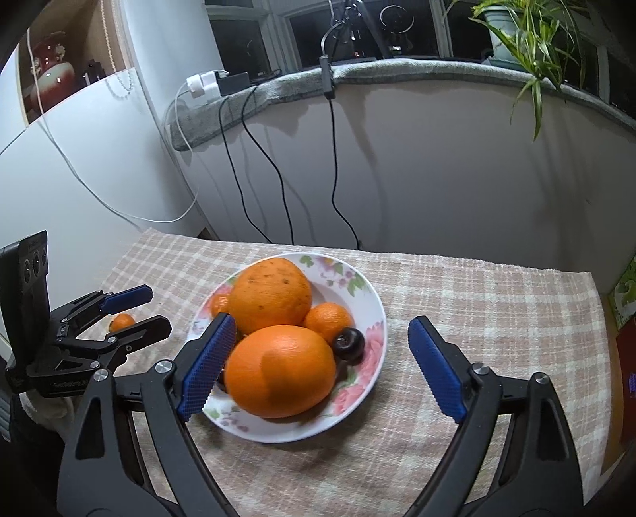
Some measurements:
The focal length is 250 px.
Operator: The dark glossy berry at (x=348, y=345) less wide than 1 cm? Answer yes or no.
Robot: No.
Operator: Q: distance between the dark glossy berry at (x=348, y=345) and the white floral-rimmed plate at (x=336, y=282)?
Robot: Somewhere around 7.3 cm.
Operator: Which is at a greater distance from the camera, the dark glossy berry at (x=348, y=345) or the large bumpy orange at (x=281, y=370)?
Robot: The farther one is the dark glossy berry.
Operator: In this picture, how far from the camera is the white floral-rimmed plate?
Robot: That's 22.1 cm.
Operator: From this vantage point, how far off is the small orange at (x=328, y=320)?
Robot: It's about 17.6 cm away.
